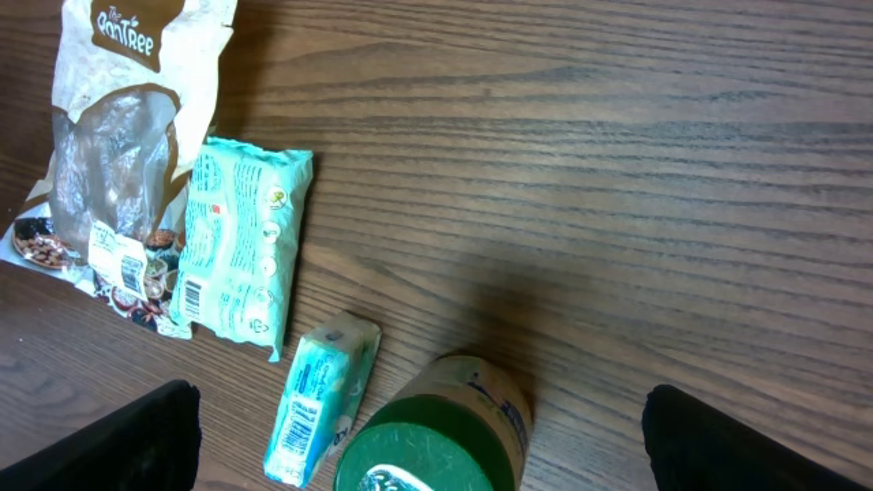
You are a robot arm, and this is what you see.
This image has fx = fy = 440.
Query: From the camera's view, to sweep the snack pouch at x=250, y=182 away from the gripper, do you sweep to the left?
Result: Yes.
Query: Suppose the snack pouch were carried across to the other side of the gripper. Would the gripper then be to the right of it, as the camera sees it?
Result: No.
